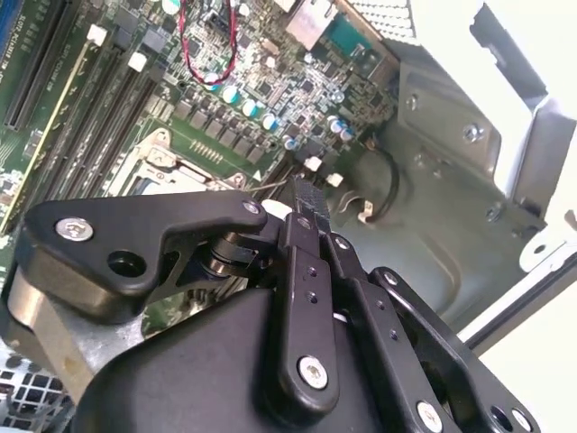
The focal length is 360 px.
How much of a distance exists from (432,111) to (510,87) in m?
0.055

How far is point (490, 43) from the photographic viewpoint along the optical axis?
96 mm

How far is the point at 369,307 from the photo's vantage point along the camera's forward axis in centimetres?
9.0

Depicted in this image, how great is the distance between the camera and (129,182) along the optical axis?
226 mm

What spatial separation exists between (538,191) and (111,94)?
8.11 inches

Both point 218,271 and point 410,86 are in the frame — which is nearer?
point 218,271

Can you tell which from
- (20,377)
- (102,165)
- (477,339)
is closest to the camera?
(477,339)

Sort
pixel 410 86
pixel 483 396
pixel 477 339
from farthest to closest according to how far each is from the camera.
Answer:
pixel 410 86
pixel 477 339
pixel 483 396

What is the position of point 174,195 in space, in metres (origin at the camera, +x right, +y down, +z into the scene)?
(-0.031, -0.006, 0.097)

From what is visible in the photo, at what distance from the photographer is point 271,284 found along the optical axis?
0.098 meters

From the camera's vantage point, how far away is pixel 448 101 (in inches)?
5.63

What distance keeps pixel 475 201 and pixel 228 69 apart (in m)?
0.148

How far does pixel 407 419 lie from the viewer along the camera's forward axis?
0.063 meters

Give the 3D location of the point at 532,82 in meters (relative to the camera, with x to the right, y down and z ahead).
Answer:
(0.071, -0.039, 0.102)

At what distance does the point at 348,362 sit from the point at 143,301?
46 millimetres

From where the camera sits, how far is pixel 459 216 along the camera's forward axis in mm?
167

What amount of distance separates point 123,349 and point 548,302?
14.0 cm

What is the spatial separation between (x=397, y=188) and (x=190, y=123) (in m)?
0.127

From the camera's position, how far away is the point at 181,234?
0.290 ft

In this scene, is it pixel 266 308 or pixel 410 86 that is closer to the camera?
pixel 266 308

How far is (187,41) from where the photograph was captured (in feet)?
0.635

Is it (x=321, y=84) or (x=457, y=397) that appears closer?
(x=457, y=397)

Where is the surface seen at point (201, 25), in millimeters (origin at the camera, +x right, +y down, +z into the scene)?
(-47, -103, 191)
